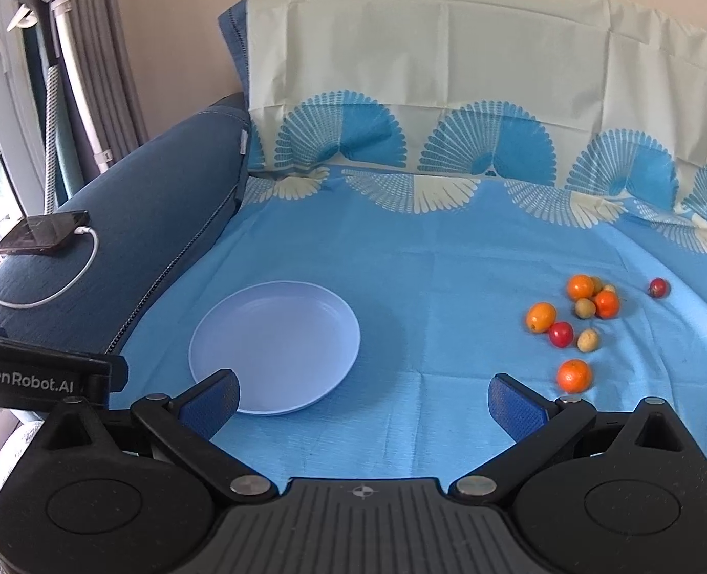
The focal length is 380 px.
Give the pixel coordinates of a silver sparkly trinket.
Silver sparkly trinket not visible.
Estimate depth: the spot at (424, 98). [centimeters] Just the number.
63.5
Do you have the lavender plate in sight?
Yes.
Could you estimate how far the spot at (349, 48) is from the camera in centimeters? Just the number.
61.2
